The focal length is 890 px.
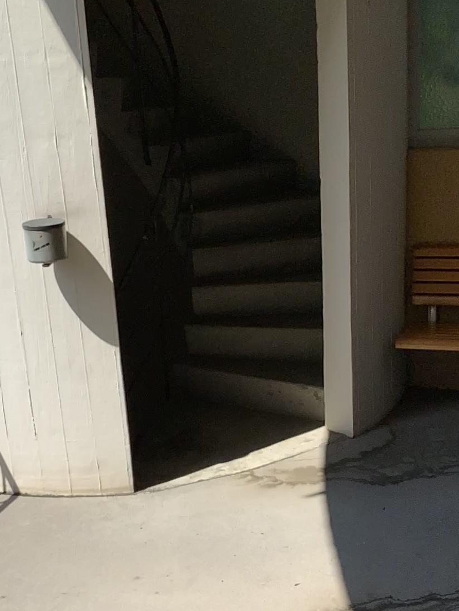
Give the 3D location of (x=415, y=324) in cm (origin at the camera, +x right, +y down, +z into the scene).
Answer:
(98, 10, 463)

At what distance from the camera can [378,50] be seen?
156 inches

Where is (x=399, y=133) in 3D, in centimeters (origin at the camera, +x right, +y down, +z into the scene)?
(81, -82, 426)

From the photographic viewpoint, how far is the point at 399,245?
4454mm

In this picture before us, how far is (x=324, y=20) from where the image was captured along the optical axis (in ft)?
12.1

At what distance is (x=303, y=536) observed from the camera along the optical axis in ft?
10.5

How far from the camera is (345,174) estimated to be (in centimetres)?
384

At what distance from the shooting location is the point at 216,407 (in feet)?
14.8

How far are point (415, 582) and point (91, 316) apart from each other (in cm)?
156

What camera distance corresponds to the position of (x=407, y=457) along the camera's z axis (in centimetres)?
382

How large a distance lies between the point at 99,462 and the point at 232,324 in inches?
58.6

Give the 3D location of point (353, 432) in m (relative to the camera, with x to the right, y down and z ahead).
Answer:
(0.57, 0.59, 4.08)

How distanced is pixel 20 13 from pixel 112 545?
6.36ft

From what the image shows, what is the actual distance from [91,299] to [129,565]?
3.38 ft

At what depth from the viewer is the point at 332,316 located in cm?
397

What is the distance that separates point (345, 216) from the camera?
3869 mm
